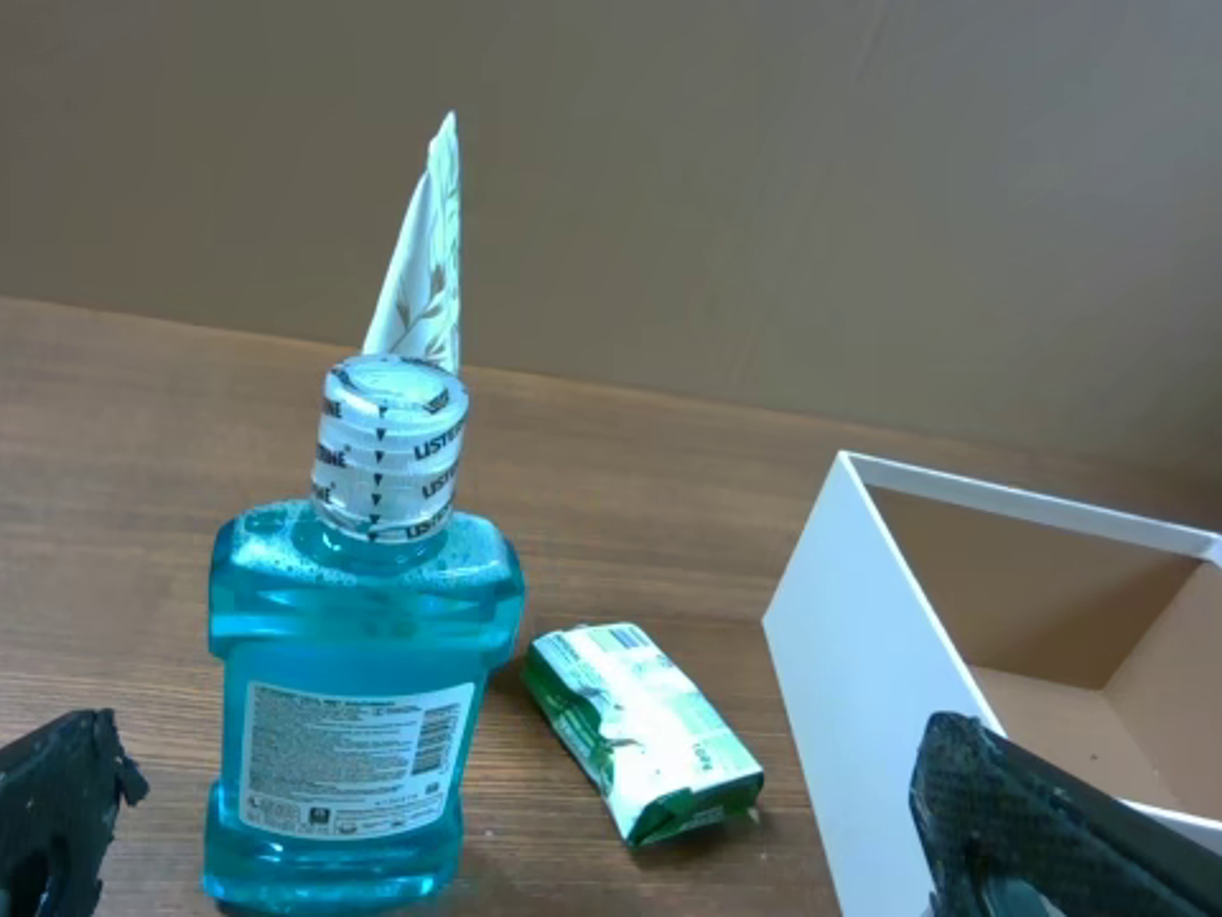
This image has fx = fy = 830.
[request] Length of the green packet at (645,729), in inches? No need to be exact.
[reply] I'd put the green packet at (645,729) at 3 inches.
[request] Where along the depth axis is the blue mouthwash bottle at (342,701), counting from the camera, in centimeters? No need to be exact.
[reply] It's 20 centimeters away.
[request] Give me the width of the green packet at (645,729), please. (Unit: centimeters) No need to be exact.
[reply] Just about 5 centimeters.
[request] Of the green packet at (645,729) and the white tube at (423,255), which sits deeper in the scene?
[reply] The green packet is the more distant one.
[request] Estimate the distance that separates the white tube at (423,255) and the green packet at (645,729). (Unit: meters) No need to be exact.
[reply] 0.18 meters or so.
